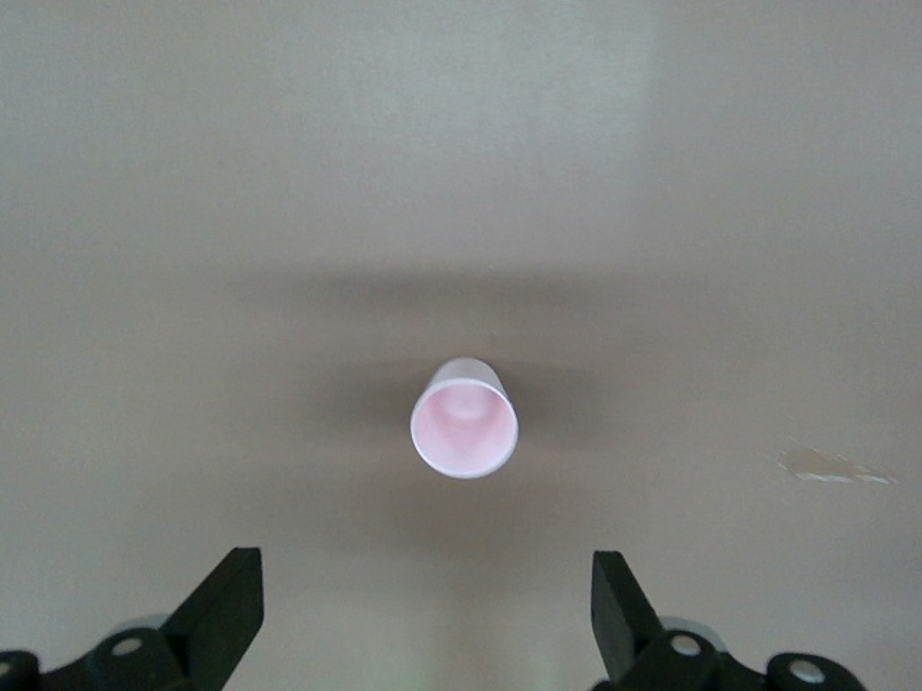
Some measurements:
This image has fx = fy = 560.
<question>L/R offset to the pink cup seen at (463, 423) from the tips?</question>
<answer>The side offset from the fingertips to the pink cup seen at (463, 423) works out to 0.008 metres to the right.</answer>
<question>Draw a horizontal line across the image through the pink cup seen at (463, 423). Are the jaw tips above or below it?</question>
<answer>The jaw tips appear below the pink cup seen at (463, 423) in the image.</answer>
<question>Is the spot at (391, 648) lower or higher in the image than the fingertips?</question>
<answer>The spot at (391, 648) is lower in the image.</answer>
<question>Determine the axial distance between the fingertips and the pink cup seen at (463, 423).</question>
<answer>Along the tool axis, the pink cup seen at (463, 423) sits beyond the tool tip by 0.308 metres.</answer>
